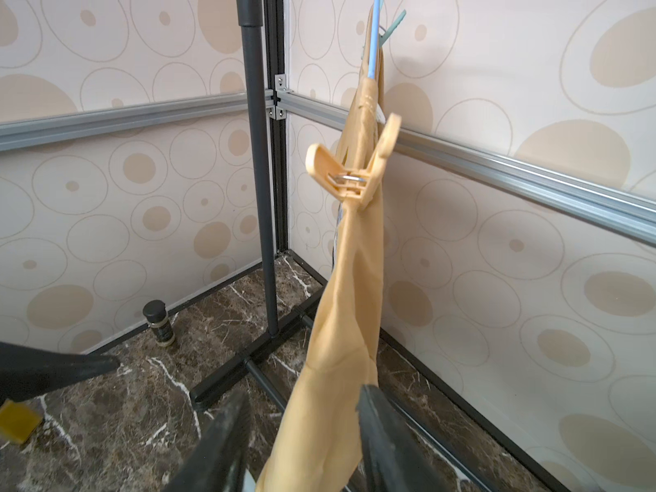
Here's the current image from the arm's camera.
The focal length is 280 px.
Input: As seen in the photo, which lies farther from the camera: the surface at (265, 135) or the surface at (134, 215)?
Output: The surface at (134, 215).
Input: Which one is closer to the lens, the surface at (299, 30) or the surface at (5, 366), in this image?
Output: The surface at (5, 366).
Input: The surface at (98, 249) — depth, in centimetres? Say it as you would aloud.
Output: Fifty-three centimetres.
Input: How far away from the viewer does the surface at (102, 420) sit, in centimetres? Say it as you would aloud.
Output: Forty-seven centimetres.
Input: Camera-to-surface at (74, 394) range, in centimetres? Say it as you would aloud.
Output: Forty-nine centimetres.
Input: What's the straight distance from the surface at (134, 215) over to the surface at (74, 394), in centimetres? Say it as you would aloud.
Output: Thirty-five centimetres.
